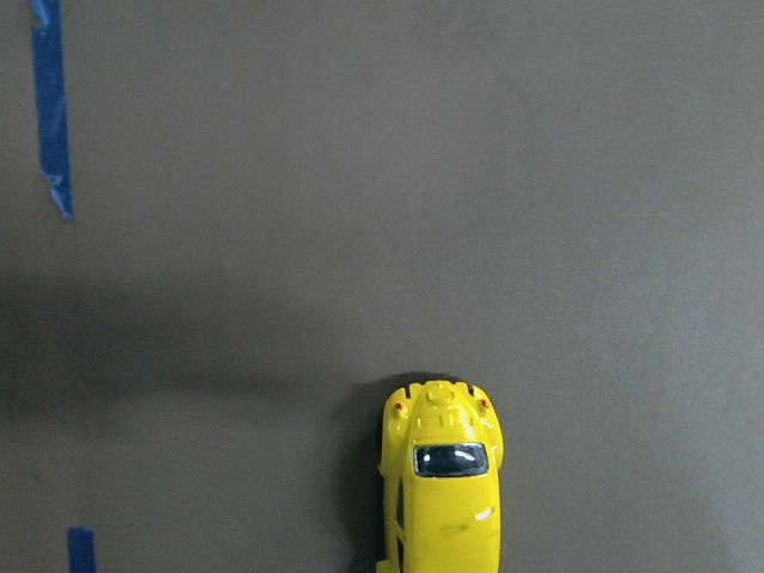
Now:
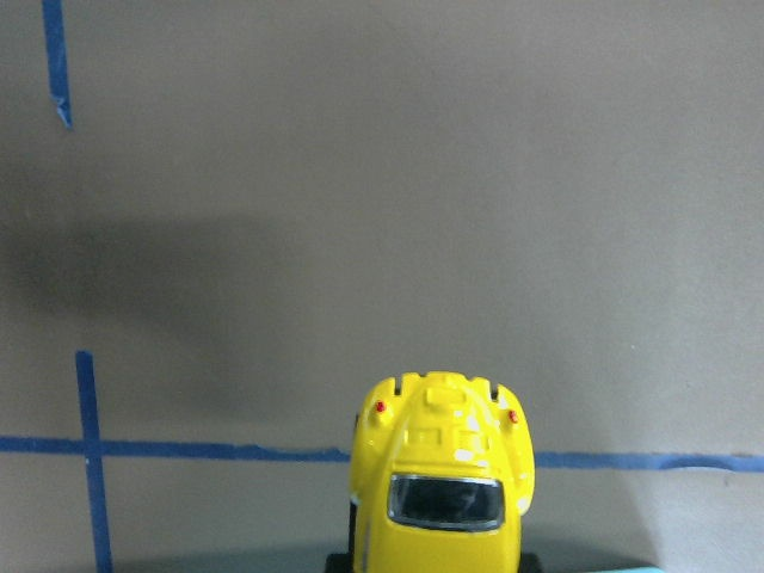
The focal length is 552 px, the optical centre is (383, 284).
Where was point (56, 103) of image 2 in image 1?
[51, 183]
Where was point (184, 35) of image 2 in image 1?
[242, 97]
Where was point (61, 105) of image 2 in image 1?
[57, 186]
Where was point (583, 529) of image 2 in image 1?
out of view
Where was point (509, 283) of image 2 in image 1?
[647, 412]
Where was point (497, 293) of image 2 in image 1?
[633, 424]
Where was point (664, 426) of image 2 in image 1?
out of view
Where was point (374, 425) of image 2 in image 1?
moved
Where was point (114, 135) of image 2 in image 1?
[135, 230]
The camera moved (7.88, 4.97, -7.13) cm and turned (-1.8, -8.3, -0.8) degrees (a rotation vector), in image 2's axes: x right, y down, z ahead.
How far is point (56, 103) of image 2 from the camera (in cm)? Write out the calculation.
Same point in image 1: (51, 183)
Lens distortion: small
With the camera's turn undone = (51, 183) rotated by (1.8, 8.3, 0.8) degrees = (152, 169)
Disparity in x = 152 - 56 = 96 px
Pixels from centre = 152 - 383 = -231 px
Depth = (focal length * move right - pixels from centre * move ahead) / disparity = (552 * 7.88 - (-231) * (-7.13)) / 96 = (4349.76 - 1647.03) / 96 = 2702.73 / 96 = 28.2 cm
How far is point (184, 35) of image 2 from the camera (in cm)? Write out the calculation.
Same point in image 1: (242, 97)
Lens distortion: small
With the camera's turn undone = (242, 97) rotated by (1.8, 8.3, 0.8) degrees = (326, 81)
Disparity in x = 326 - 184 = 142 px
Pixels from centre = 326 - 383 = -57 px
Depth = (focal length * move right - pixels from centre * move ahead) / disparity = (552 * 7.88 - (-57) * (-7.13)) / 142 = (4349.76 - 406.41) / 142 = 3943.35 / 142 = 27.8 cm
